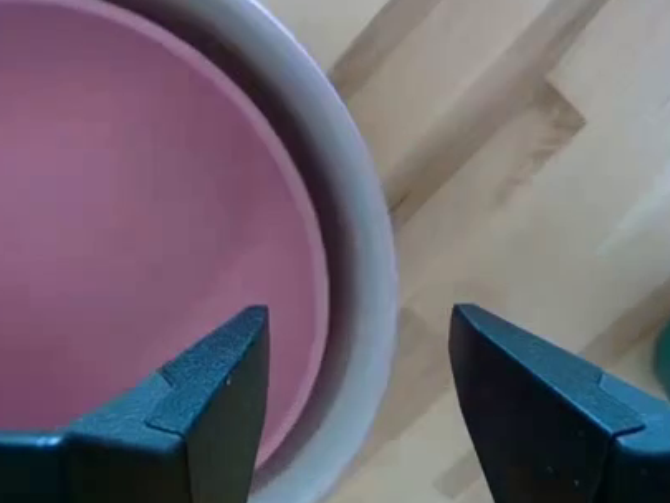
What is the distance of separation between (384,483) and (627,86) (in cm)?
19.4

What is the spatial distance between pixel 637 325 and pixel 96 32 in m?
0.23

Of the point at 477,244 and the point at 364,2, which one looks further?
the point at 477,244

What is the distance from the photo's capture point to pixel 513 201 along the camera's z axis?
0.699 feet

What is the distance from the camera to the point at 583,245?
0.719 feet

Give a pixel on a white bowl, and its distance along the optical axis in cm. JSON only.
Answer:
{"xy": [364, 252], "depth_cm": 13.0}

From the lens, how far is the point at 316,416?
141 mm

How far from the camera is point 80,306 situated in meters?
0.17

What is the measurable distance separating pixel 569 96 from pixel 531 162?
0.03m

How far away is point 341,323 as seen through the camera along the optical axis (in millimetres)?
138

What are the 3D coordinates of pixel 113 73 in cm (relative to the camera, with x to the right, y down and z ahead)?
(-6.3, -5.1, 14.7)

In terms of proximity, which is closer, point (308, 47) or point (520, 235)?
point (308, 47)

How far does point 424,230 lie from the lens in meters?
0.21

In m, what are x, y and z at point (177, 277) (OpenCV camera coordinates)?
(-0.053, 0.009, 0.177)

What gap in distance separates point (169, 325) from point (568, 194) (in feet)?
0.52

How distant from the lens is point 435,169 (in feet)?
0.68

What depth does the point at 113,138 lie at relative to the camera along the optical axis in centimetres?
15.9

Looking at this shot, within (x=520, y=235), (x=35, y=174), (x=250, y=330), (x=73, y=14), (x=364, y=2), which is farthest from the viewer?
(x=520, y=235)

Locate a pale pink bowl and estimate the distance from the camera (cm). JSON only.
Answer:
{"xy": [14, 220], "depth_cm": 16.3}
